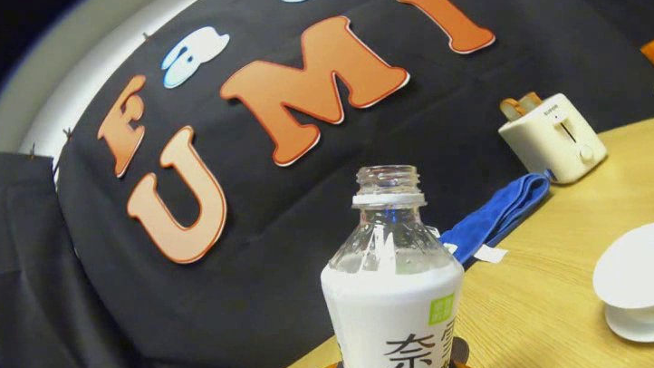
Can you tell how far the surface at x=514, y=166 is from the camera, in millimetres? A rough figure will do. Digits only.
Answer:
588
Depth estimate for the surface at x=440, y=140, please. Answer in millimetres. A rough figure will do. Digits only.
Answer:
603
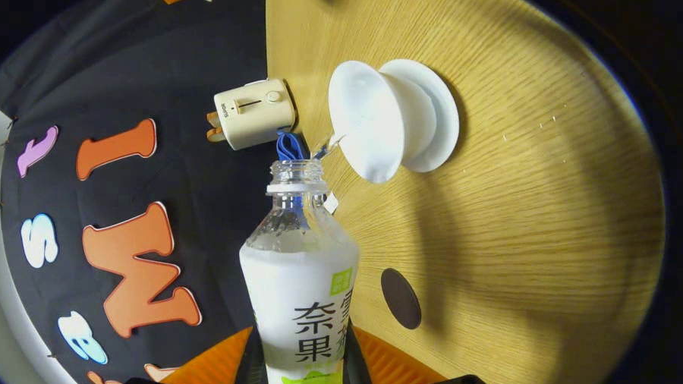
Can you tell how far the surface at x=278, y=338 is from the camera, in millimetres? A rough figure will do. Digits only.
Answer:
90
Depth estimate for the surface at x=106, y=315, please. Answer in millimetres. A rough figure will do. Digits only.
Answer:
354
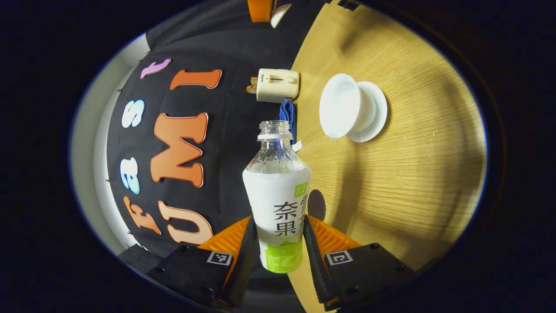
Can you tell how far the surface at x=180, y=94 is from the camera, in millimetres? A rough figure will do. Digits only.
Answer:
510
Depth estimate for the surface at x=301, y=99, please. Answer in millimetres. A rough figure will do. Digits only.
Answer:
440
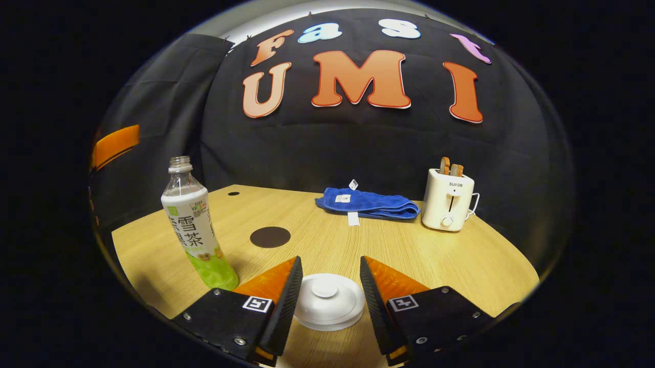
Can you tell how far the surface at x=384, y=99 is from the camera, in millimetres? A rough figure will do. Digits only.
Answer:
475
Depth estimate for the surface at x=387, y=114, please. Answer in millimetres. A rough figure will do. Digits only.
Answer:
493
